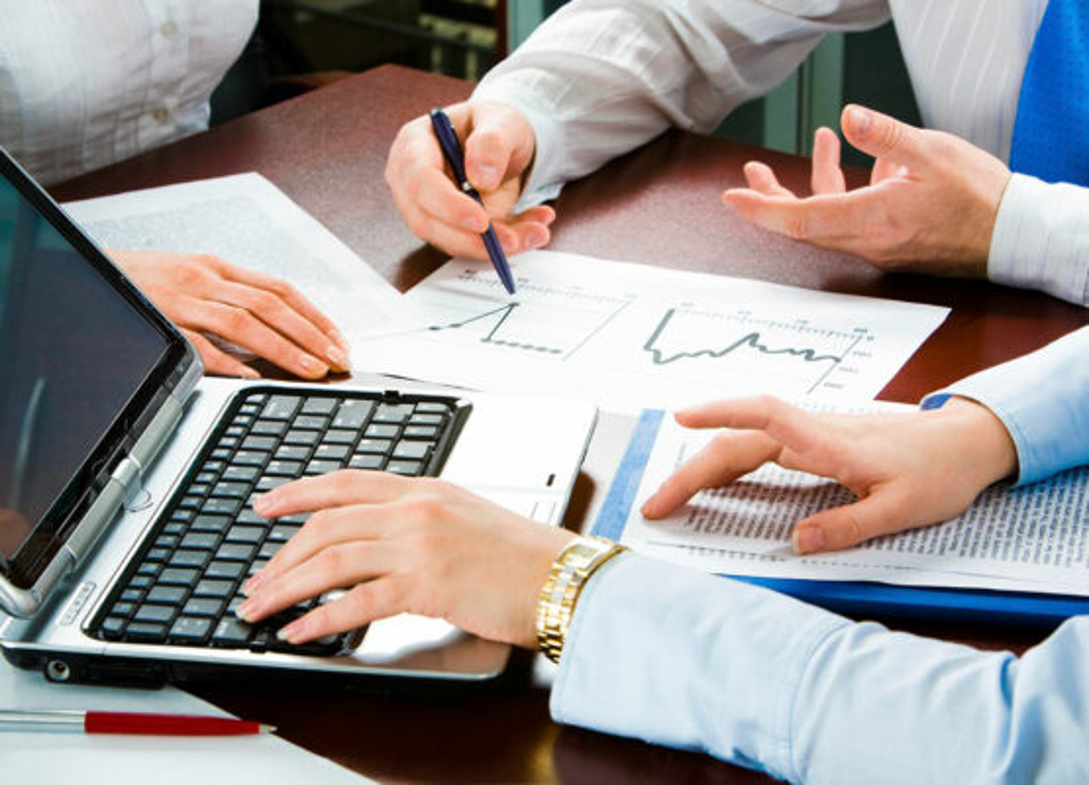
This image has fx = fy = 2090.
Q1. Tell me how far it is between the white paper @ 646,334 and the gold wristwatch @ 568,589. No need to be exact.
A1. around 27 cm

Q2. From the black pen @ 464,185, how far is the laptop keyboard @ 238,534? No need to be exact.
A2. around 39 cm

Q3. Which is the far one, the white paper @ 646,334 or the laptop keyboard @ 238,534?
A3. the white paper

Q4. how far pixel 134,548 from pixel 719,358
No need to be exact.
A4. around 33 cm

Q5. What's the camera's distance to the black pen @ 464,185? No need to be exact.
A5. around 124 cm

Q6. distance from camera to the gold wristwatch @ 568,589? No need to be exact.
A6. around 86 cm

